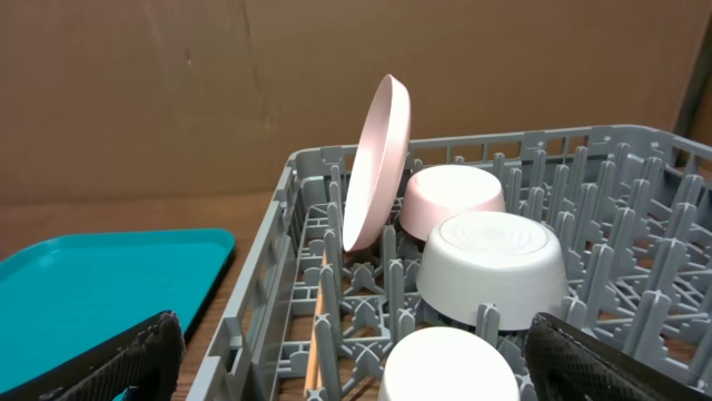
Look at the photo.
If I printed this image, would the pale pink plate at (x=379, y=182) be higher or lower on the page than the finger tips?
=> Higher.
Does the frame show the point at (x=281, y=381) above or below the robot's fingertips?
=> Below.
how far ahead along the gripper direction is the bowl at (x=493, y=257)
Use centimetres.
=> 13.8
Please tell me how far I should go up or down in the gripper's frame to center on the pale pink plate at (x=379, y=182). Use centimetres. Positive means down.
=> 3.8
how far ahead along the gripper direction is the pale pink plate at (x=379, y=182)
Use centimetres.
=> 20.0
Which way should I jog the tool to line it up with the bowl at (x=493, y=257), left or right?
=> right
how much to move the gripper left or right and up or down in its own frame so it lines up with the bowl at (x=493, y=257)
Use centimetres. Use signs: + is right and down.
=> (9.6, 6.9)
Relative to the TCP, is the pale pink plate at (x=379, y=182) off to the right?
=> Yes.
